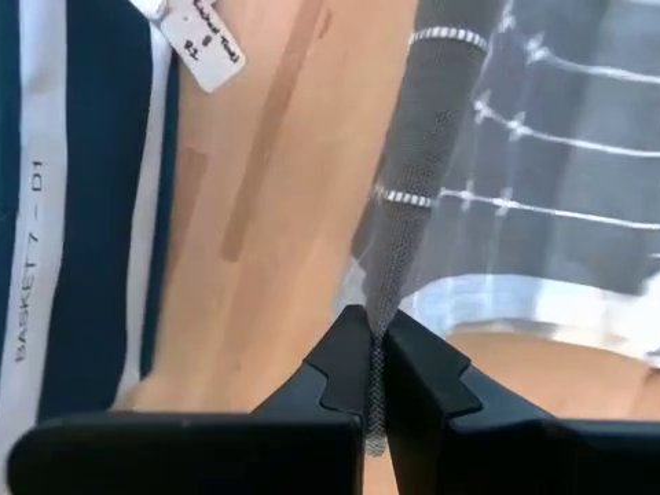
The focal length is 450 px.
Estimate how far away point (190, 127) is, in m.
0.29
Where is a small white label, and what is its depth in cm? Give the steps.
Location: (195, 32)
Endpoints: (182, 57), (225, 26)
Size in pixels = √((225 - 182)² + (57 - 26)²) = 53 px
Actual size ≈ 3.4 cm
Depth = focal length · actual size / size in pixels = 450 · 3.4 / 53 = 28.9 cm
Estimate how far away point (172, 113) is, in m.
0.29
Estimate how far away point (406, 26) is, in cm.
23.3
